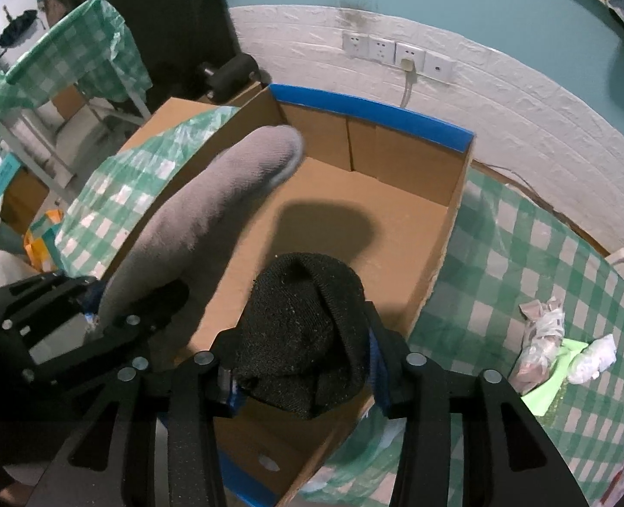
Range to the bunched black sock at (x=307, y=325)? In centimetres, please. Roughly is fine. 8
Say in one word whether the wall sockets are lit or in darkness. Lit
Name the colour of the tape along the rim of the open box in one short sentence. The tape along the rim is blue.
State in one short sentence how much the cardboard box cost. I can't tell the box's price from a photo.
